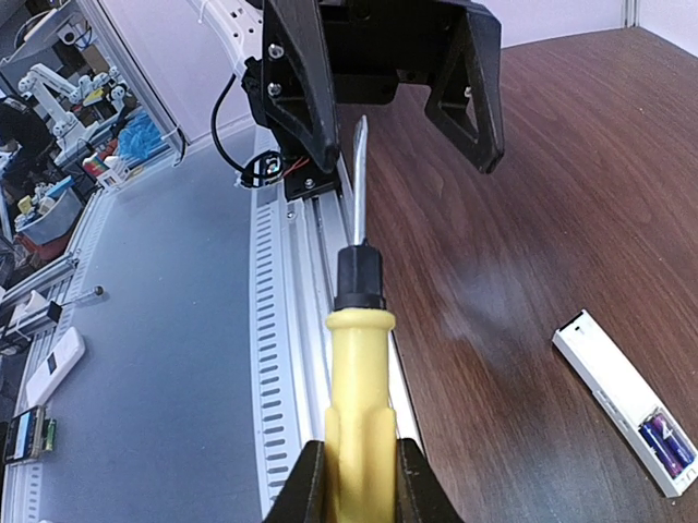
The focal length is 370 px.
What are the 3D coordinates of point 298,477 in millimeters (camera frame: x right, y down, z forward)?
(-12, 48, 71)

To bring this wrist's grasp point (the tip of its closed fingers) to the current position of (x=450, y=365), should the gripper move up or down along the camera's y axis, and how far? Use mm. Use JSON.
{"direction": "down", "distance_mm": 25}

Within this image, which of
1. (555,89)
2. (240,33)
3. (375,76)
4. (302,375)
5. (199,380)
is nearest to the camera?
(375,76)

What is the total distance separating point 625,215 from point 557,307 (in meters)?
0.131

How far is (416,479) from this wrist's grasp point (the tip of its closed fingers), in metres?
0.026

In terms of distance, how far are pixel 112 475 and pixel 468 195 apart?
466 mm

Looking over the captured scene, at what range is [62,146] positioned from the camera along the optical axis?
2.993ft

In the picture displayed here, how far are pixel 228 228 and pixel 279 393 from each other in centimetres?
23.5

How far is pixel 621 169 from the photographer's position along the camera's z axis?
0.322 metres

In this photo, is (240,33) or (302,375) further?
(240,33)

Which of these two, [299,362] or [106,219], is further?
[106,219]

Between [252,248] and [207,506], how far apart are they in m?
0.270

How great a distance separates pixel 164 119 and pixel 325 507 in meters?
0.698

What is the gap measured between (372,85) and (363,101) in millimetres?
11

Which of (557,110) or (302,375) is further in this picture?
(557,110)

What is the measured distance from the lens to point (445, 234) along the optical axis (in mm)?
340

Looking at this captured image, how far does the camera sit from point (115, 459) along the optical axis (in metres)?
0.284

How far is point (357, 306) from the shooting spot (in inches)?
3.66

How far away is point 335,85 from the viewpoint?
0.563ft

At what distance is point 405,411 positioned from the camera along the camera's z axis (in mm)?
251

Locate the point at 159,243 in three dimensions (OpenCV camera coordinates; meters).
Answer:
(-0.275, -0.022, 0.474)

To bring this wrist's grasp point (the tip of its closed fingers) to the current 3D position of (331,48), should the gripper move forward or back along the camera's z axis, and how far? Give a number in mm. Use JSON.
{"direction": "forward", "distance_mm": 64}

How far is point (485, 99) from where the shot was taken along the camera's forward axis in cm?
13.4

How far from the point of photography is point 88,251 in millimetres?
545

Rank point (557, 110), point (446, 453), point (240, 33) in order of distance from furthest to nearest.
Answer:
point (557, 110) → point (240, 33) → point (446, 453)

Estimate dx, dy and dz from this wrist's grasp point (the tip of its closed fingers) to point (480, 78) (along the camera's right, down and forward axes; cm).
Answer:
(5.1, -13.0, 4.4)

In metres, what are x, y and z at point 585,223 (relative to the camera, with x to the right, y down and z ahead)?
(0.215, -0.033, 0.298)
